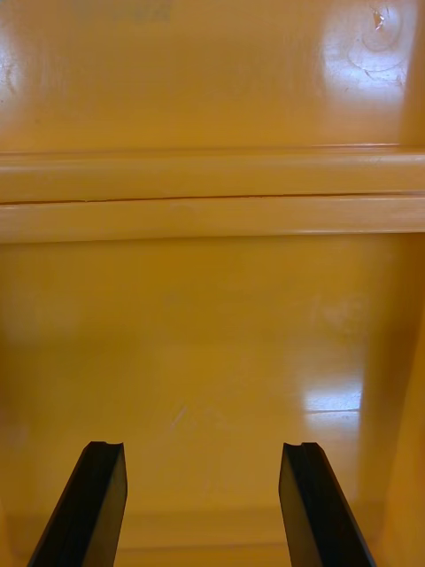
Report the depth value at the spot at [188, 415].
Approximately 9.6 inches
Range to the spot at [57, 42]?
Approximately 6.7 inches
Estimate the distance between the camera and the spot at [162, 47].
Approximately 6.8 inches
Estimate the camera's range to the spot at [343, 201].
Approximately 5.4 inches
